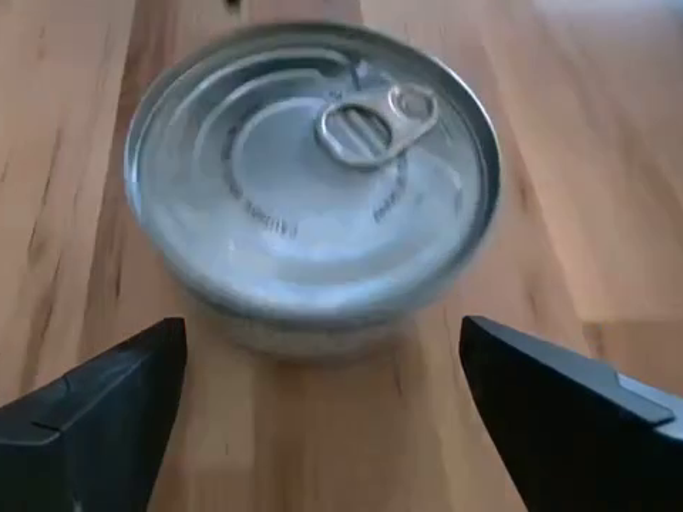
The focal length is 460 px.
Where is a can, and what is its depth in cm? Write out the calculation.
Pixel: (310, 171)
Edge pixels: (125, 178), (498, 178)
Size in the image = 498 - 125 = 373 px
Actual size ≈ 8.6 cm
Depth = focal length · actual size / size in the image = 460 · 8.6 / 373 = 10.6 cm
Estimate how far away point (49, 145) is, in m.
0.147
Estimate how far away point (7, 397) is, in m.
0.111
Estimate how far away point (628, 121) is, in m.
0.158
